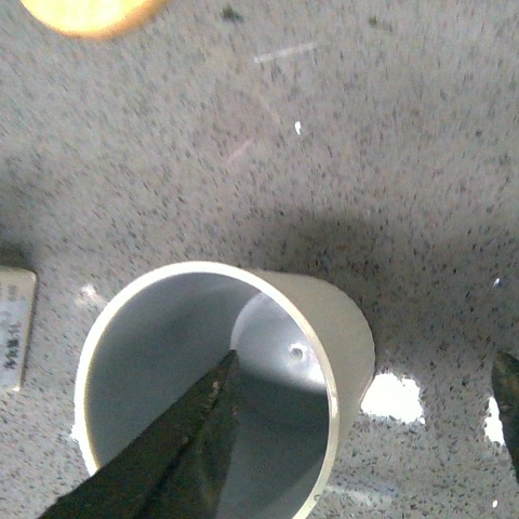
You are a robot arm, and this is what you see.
Prompt: What planar move lines the claw up with the cup located at (282,368), no forward motion, in centimeters?
Response: left 2.8 and down 7.9

Prompt: Depth reading at the cup located at (282,368), in centimeters?
Response: 21.0

